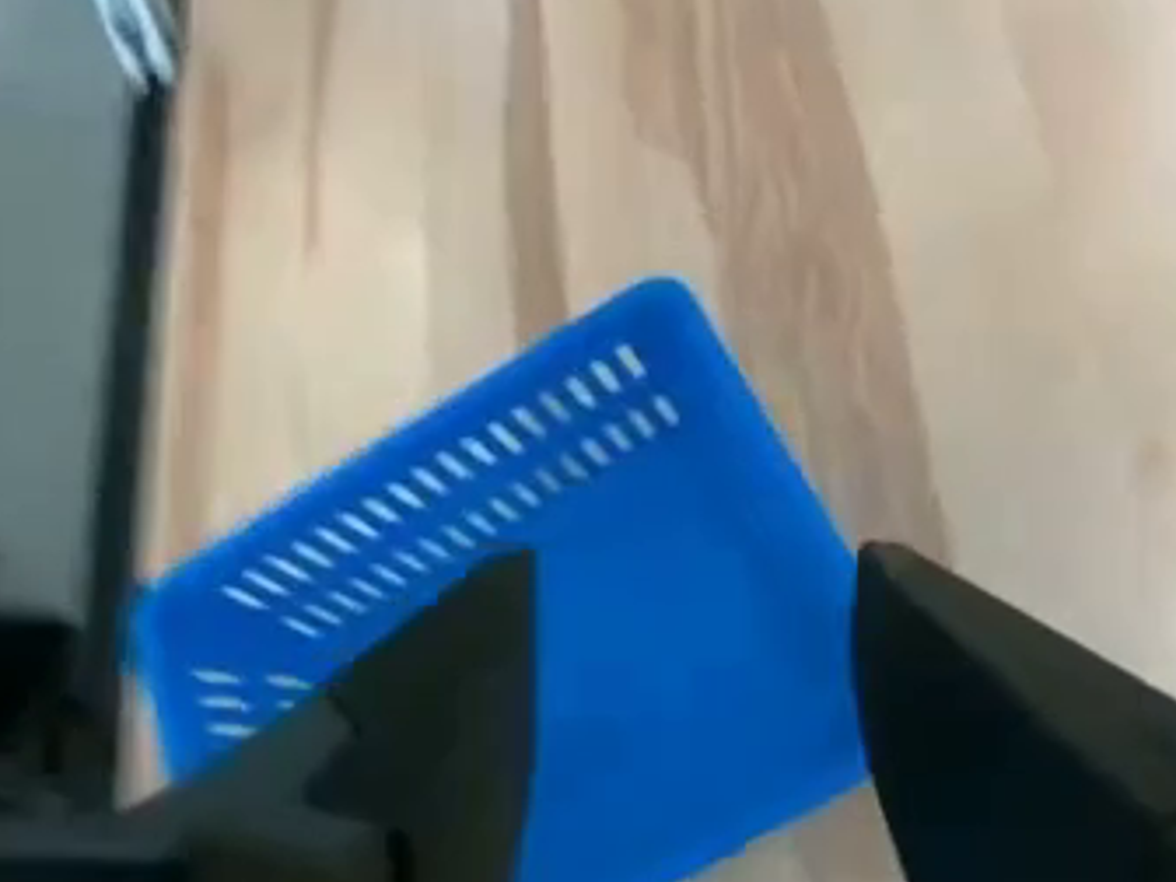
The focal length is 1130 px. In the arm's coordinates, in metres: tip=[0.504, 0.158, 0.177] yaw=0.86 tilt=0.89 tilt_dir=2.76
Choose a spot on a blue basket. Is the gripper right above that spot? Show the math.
Blue basket: pixel (603, 460)
Spot straight below the gripper: (926, 808)
Offset right in the image ~ -0.070 m
Offset up in the image ~ 0.089 m
Image right, in the arm's axes = (cos(yaw), sin(yaw)) = (cos(0.86), sin(0.86)) = (0.652, 0.758)
Image up, in the arm's axes = (-sin(yaw), cos(yaw)) = (-0.758, 0.652)
Move = offset right * image right + offset up * image up = -0.070 * (0.652, 0.758) + 0.089 * (-0.758, 0.652) = (-0.113, 0.005) m
Goal = tip + move = (0.504, 0.158) + (-0.113, 0.005) = (0.391, 0.163) m
Length of the move = sqrt((-0.113)**2 + 0.005**2) = 0.113 m
Lined up (within 0.02 m)? 0.113 >= 0.02, so no
